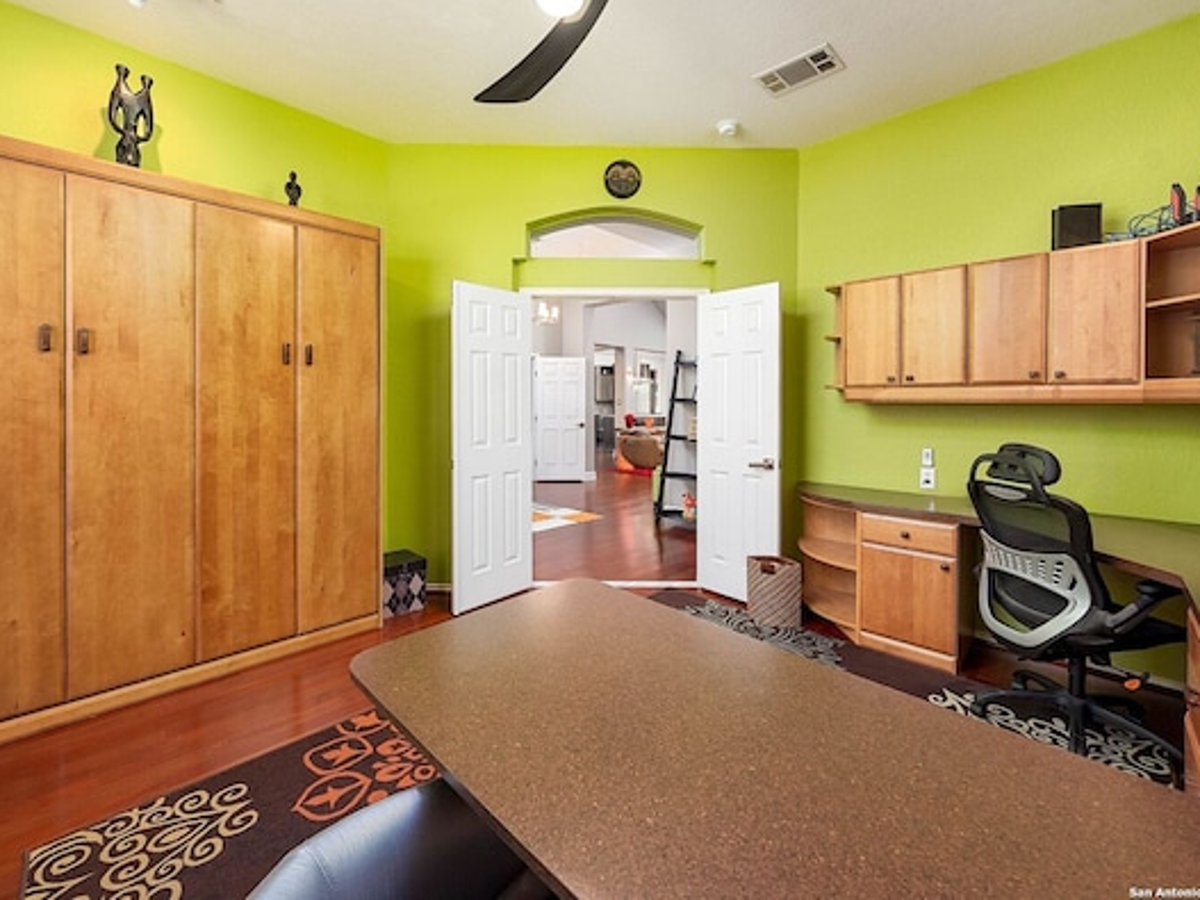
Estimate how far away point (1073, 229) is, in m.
2.745
